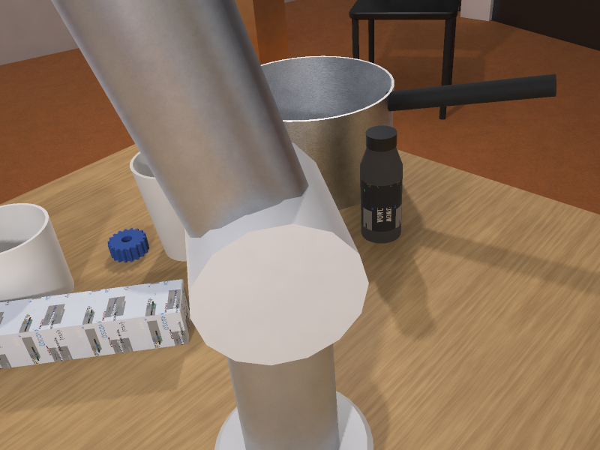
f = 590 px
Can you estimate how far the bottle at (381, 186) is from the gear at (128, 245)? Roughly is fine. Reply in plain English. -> Around 27 centimeters.
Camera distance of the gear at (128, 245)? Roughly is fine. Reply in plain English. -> Maybe 61 centimeters.
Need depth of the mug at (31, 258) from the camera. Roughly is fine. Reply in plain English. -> Around 52 centimeters.
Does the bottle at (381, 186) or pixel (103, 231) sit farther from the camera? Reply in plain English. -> That would be pixel (103, 231).
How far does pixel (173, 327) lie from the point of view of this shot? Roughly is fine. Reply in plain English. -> 50 centimeters from the camera.
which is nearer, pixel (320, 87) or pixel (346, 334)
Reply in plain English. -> Pixel (346, 334), it seems.
